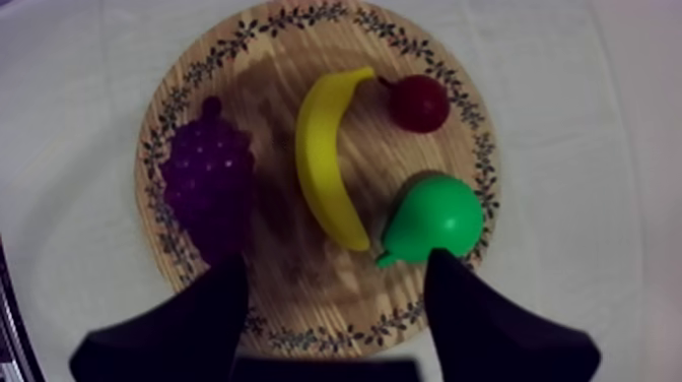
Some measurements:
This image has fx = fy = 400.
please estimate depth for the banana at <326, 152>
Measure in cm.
28.0
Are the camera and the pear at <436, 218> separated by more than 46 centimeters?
Nope.
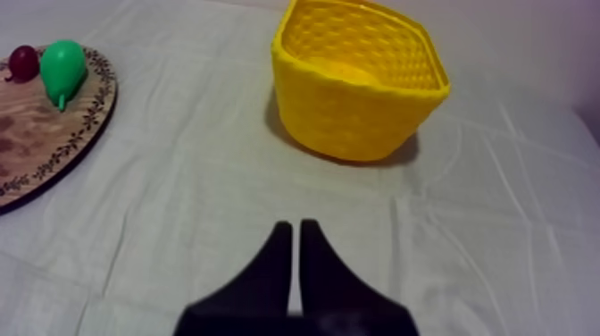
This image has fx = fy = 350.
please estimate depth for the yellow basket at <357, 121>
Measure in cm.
31.3
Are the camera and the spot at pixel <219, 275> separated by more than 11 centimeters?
Yep.
